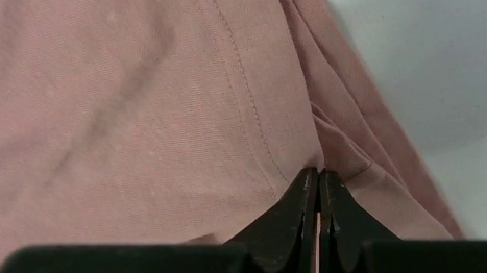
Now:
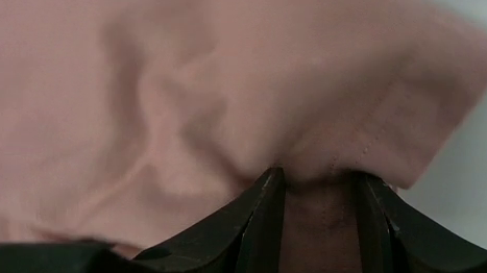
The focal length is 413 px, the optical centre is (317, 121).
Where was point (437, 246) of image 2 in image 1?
on the gripper
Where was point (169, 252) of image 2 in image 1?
on the gripper
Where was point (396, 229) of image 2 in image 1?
on the gripper
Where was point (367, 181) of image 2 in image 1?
on the gripper
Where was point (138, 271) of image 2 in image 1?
on the gripper
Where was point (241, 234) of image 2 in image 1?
on the gripper
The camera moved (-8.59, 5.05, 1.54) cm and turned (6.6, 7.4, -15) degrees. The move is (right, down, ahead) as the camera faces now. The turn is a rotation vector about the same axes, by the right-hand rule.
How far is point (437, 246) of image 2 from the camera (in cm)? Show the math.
Same point in image 1: it moves with the camera, so can't triangulate
Estimated depth ≈ 7.7 cm
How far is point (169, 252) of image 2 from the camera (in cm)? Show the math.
Same point in image 1: it moves with the camera, so can't triangulate
Estimated depth ≈ 7.3 cm
